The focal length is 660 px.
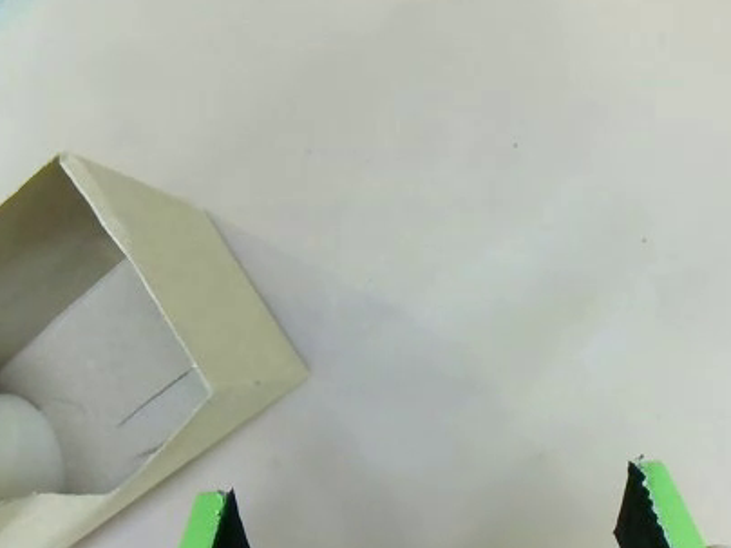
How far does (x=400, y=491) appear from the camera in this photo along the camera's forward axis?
22.8cm

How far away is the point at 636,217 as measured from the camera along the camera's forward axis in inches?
8.87

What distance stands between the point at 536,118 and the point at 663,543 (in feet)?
0.563

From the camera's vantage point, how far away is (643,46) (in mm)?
233

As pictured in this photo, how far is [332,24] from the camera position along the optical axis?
0.256 m

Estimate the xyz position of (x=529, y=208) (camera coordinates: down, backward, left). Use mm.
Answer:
(-24, -233, -59)

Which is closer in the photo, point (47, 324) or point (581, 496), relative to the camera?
point (581, 496)

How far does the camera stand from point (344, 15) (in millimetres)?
256

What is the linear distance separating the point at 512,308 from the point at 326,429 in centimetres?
8.1

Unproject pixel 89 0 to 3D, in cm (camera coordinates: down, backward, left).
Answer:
(-13.4, -28.2, 13.4)

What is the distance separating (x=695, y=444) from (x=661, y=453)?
1.4cm

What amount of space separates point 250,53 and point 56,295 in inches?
4.97

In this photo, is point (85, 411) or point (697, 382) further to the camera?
point (85, 411)

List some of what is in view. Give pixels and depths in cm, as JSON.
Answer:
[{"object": "brown cardboard carrier", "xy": [161, 295], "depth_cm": 16.4}]

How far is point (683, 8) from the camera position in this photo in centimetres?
23.2

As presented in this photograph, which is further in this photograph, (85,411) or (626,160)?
(85,411)

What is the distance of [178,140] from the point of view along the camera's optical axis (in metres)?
0.262

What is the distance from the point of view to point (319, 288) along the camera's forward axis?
0.797 ft
